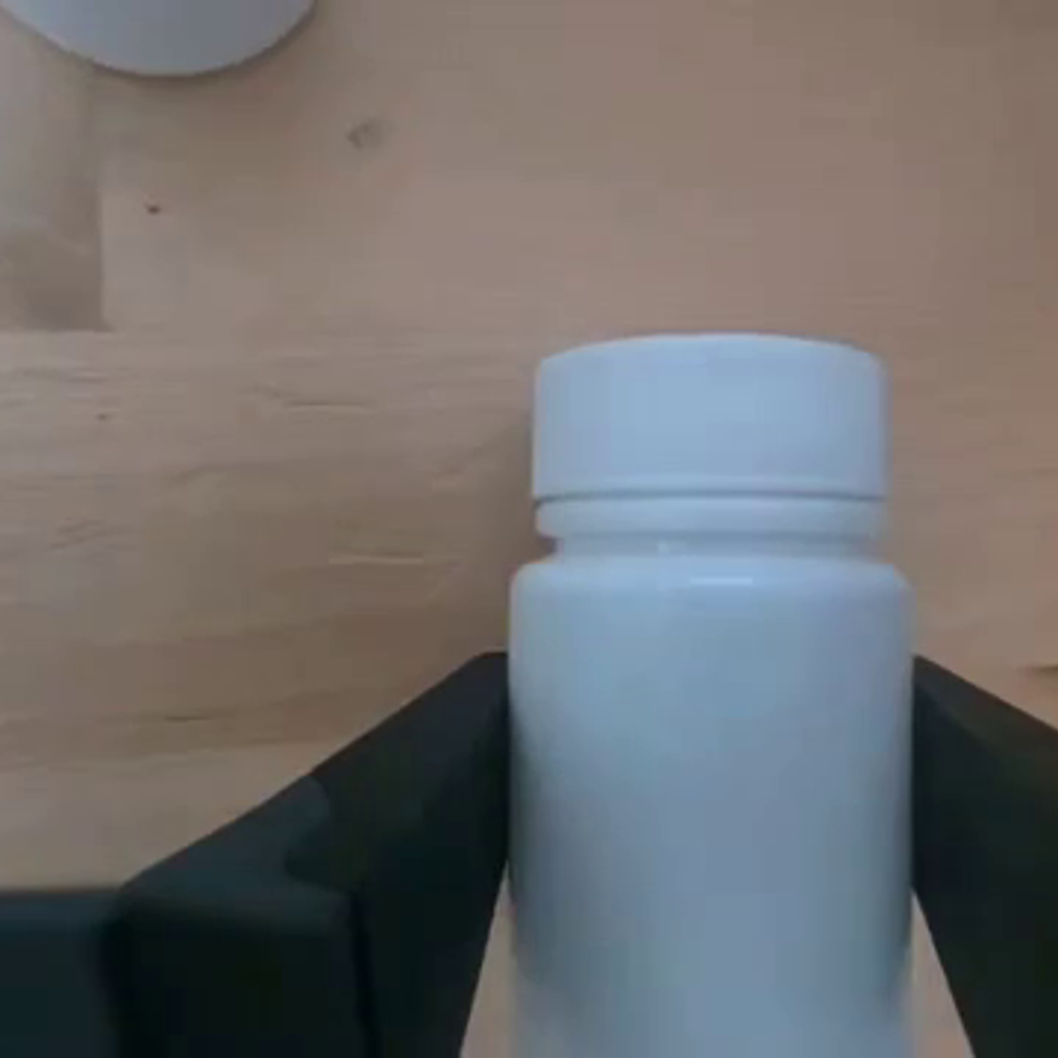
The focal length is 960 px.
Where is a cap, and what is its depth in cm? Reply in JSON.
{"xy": [674, 412], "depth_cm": 8.2}
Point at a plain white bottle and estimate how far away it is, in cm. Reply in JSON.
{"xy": [712, 606], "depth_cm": 7.8}
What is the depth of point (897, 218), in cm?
12.5
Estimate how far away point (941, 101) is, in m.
0.13
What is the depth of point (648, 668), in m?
0.08
